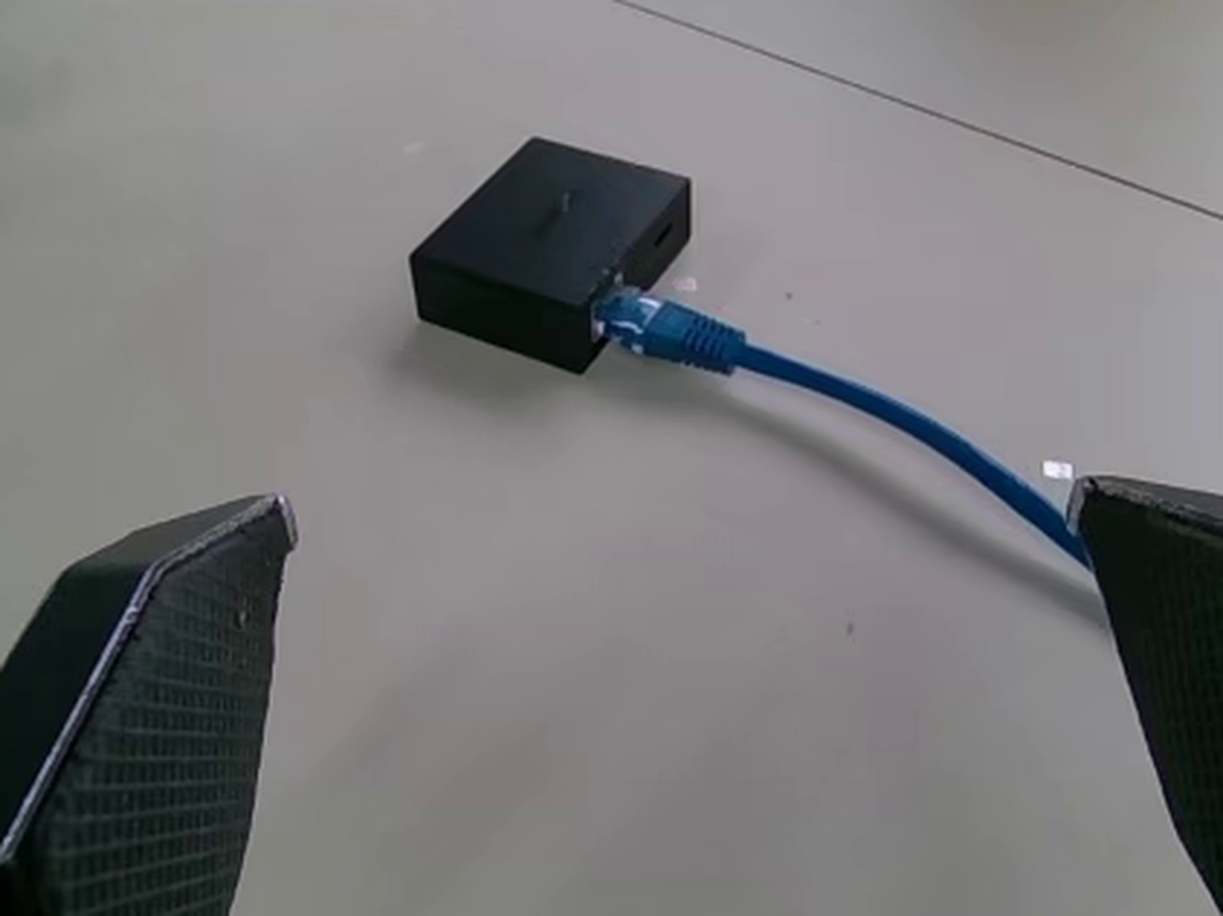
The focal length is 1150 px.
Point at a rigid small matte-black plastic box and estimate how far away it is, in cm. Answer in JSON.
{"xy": [566, 227], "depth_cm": 25.7}
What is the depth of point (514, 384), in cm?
25.7
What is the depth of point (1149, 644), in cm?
9.1
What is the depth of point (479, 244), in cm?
25.5
